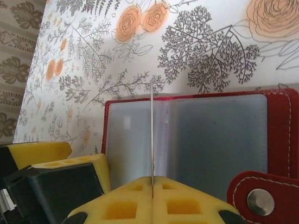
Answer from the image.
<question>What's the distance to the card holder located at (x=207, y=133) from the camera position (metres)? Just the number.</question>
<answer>0.107</answer>
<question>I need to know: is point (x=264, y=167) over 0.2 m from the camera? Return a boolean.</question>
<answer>false</answer>
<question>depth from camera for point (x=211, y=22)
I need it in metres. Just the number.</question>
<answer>0.144</answer>
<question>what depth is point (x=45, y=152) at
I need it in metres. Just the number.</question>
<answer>0.233</answer>
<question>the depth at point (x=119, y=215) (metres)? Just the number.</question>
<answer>0.073</answer>
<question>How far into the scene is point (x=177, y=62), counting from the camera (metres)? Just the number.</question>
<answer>0.160</answer>
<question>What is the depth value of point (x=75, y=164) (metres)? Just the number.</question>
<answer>0.140</answer>
